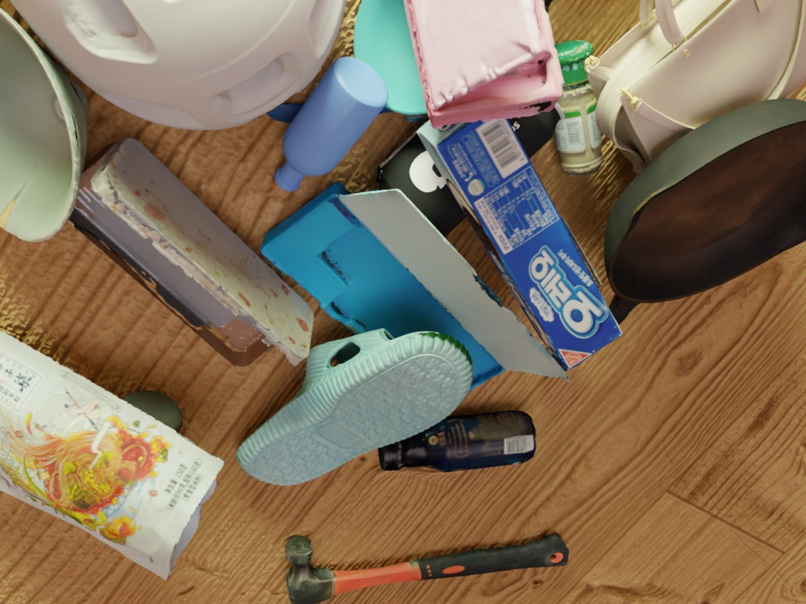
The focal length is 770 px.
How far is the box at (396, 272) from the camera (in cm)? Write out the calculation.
Edges: (264, 237), (565, 376)
Actual span ≈ 29.0 cm
Span in the image = √((565 - 264)² + (376 - 237)²) = 332 px
Distance from the camera = focal length × actual span / span in the image = 770 × 29.0 / 332 = 67.3 cm
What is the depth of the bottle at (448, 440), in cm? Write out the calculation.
Edges: (378, 452), (536, 434)
Actual span ≈ 16.2 cm
Span in the image = √((536 - 378)² + (452 - 434)²) = 159 px
Distance from the camera = focal length × actual span / span in the image = 770 × 16.2 / 159 = 78.5 cm
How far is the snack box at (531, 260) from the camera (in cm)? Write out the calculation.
Edges: (429, 121), (576, 366)
Actual span ≈ 22.0 cm
Span in the image = √((576 - 429)² + (366 - 121)²) = 286 px
Distance from the camera = focal length × actual span / span in the image = 770 × 22.0 / 286 = 59.2 cm
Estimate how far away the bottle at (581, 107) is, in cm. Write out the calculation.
Edges: (579, 40), (578, 175)
Actual span ≈ 11.4 cm
Span in the image = √((579 - 578)² + (175 - 40)²) = 135 px
Distance from the camera = focal length × actual span / span in the image = 770 × 11.4 / 135 = 65.0 cm
